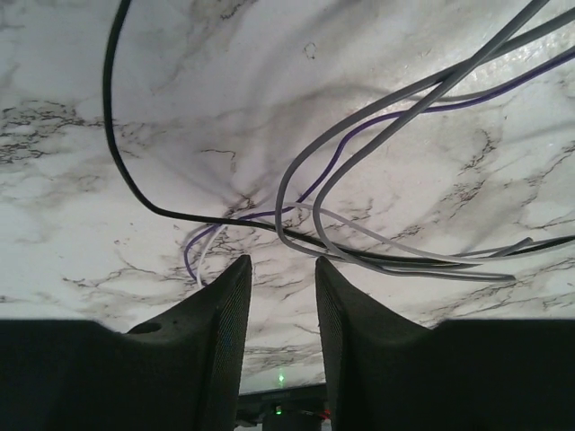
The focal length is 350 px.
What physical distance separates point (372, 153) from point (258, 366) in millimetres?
241

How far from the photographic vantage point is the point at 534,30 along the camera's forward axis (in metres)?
0.105

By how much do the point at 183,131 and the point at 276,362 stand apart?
230 mm

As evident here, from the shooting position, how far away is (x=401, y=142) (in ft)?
0.448

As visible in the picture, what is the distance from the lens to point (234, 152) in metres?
0.144

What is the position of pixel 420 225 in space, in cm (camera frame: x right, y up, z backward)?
(6.4, -0.4, -16.9)

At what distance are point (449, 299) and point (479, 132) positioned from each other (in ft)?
0.397

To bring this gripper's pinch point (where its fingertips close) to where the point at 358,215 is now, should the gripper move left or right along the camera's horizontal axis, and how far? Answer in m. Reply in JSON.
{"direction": "right", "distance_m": 0.040}

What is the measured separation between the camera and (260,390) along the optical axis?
36.1 centimetres

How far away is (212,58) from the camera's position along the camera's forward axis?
117 mm

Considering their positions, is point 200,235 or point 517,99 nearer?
point 517,99

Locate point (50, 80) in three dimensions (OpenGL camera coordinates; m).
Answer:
(-0.085, 0.049, -0.126)

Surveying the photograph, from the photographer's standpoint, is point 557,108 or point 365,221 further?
point 365,221

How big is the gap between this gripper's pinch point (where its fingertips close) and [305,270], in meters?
0.056

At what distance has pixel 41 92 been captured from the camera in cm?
12.9

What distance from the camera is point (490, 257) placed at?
0.182 metres

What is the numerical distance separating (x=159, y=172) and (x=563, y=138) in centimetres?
16.2

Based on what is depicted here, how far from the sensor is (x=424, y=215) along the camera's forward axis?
16.4cm

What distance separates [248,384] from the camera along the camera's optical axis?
34.7 centimetres

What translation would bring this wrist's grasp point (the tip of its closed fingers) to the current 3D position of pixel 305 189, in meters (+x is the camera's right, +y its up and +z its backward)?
(0.014, 0.030, -0.007)

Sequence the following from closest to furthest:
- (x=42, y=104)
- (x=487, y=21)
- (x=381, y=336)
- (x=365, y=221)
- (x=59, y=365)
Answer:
(x=59, y=365) < (x=381, y=336) < (x=487, y=21) < (x=42, y=104) < (x=365, y=221)

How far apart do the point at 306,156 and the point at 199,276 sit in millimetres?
108

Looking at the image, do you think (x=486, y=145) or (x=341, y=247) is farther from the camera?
(x=341, y=247)

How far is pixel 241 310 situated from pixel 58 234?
0.135m

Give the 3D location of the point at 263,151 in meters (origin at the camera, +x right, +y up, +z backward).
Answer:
(-0.010, 0.027, -0.143)

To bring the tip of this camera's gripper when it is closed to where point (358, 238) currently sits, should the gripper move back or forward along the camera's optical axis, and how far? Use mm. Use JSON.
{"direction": "forward", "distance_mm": 29}

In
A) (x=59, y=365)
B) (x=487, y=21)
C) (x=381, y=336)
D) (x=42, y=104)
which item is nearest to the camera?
(x=59, y=365)
